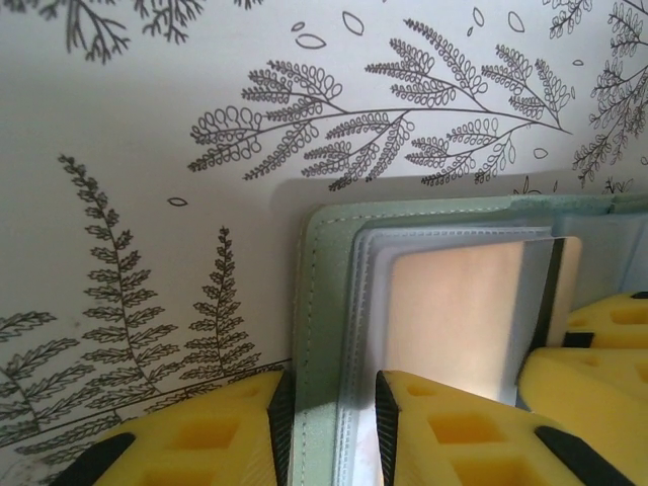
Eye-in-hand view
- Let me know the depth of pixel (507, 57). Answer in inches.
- 4 inches
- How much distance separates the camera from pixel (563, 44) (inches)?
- 4 inches
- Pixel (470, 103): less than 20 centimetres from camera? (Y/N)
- Y
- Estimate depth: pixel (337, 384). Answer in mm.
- 94 millimetres
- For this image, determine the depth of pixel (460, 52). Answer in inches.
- 4 inches
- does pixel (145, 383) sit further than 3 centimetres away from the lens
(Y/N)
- Y
